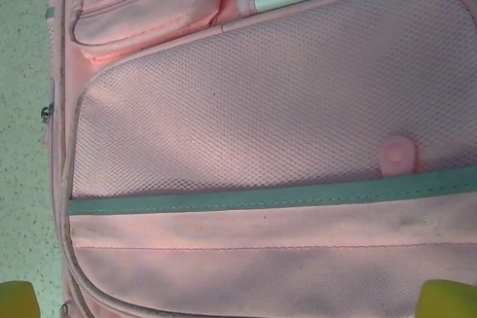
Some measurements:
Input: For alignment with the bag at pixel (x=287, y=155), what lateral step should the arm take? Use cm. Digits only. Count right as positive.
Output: 2.9
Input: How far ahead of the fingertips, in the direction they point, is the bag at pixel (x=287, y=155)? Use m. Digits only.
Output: 0.090
